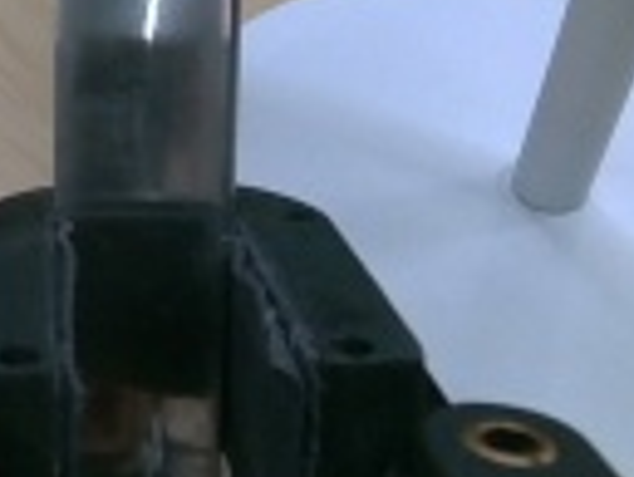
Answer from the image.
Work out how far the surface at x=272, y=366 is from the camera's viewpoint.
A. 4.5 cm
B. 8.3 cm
B.
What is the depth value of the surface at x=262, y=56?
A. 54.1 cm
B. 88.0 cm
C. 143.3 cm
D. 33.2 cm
D.
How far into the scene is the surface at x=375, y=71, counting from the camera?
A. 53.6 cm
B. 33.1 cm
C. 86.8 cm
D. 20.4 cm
B.
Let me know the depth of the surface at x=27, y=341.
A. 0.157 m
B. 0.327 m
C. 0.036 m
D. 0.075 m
D.
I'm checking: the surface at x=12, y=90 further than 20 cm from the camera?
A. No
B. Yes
B.
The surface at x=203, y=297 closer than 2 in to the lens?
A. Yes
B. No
B.
